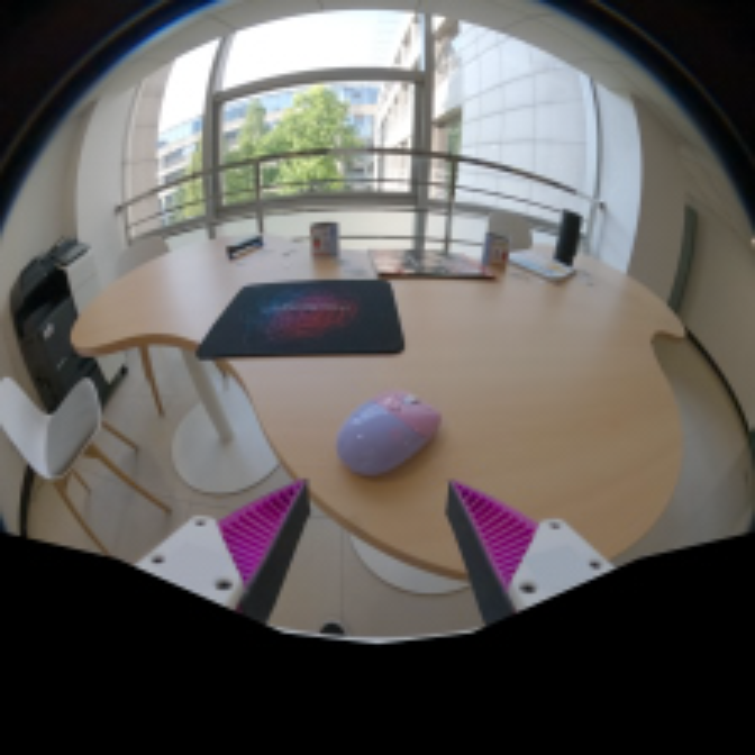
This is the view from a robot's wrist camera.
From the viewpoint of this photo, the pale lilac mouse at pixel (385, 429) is 23.6 cm away.
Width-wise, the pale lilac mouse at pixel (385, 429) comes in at 8.1 cm.
